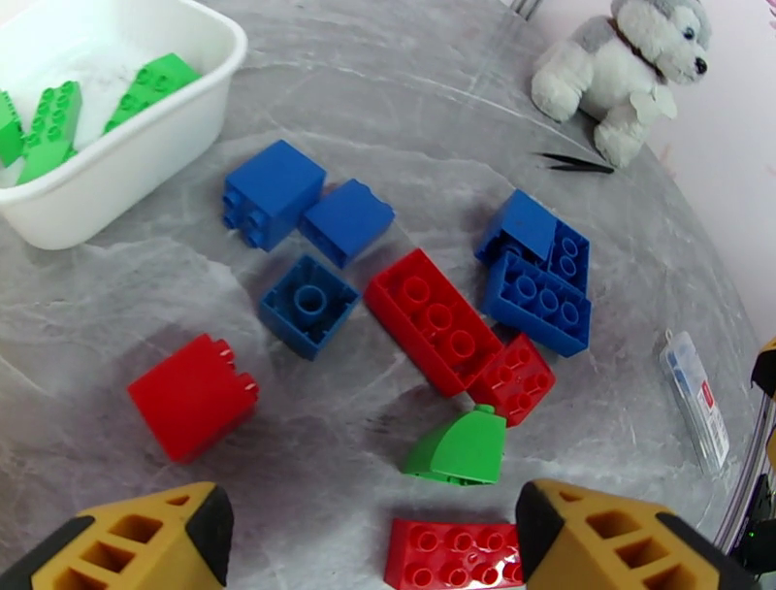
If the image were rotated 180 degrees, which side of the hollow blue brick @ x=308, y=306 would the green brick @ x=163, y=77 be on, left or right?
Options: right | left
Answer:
right
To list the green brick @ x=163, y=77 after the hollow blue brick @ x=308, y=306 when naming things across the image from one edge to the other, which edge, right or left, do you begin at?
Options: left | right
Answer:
right
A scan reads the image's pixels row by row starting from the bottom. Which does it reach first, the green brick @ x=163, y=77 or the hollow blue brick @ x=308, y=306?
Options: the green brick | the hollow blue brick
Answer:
the hollow blue brick
